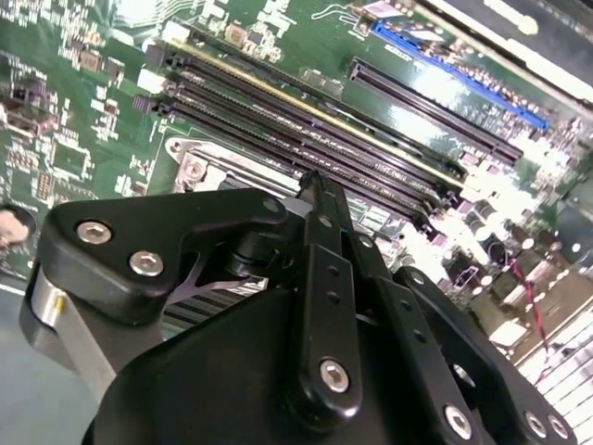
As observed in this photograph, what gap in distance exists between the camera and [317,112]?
164 millimetres

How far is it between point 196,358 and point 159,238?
2.9cm

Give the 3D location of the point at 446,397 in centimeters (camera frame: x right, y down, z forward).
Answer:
(2.9, 3.5, 7.1)

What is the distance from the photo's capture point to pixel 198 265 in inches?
3.96

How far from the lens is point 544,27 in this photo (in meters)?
0.090

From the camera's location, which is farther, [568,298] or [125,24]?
[568,298]

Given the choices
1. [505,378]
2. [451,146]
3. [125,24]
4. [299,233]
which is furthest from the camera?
[451,146]

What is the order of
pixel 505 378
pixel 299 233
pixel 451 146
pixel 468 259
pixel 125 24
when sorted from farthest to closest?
pixel 468 259
pixel 451 146
pixel 125 24
pixel 299 233
pixel 505 378

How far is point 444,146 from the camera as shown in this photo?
0.579 ft

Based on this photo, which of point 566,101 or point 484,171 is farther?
point 484,171

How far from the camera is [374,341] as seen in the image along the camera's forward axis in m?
0.089

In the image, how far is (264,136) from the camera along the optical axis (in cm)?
17.2

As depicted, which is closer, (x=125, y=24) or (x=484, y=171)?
(x=125, y=24)

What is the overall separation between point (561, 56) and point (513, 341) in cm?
16.3

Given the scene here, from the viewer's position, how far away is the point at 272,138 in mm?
172

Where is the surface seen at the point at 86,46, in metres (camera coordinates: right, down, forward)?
(-0.089, -0.073, 0.154)

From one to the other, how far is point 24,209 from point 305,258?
177 millimetres

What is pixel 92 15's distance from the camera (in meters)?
0.149

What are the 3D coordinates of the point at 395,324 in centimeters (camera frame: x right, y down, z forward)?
(2.4, 2.5, 8.7)

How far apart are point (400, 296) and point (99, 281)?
7.2 centimetres

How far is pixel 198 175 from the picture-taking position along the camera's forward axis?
0.177m

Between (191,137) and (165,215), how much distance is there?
0.315ft

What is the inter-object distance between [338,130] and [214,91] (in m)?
0.058
